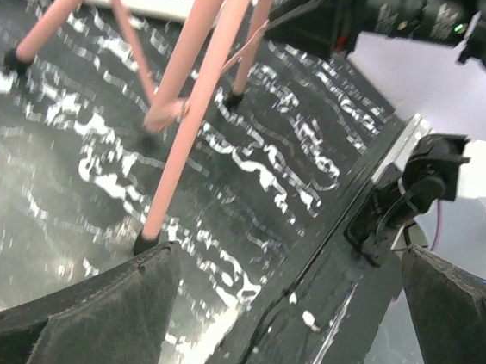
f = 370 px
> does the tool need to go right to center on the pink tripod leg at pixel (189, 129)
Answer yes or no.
no
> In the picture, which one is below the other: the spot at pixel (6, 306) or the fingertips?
the spot at pixel (6, 306)
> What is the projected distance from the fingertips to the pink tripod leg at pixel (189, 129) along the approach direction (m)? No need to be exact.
0.13
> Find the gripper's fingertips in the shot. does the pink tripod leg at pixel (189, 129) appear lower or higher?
higher
